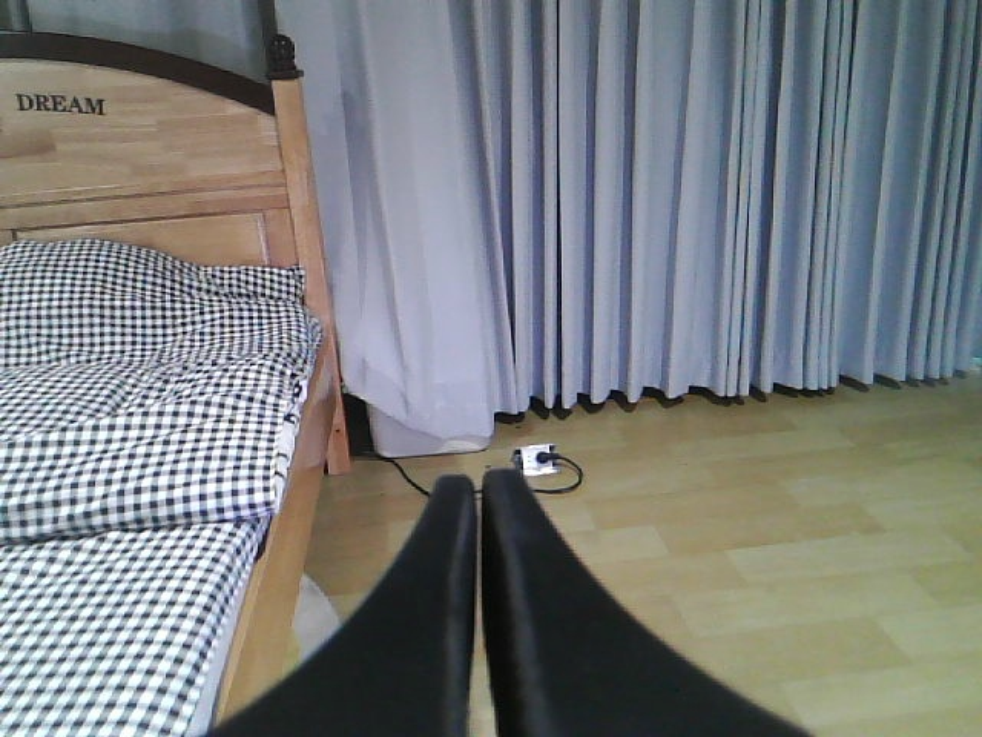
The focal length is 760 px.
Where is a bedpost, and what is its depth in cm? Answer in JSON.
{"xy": [284, 76], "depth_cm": 173.8}
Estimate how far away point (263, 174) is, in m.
1.82
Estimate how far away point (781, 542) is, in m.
1.70
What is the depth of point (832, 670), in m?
1.35
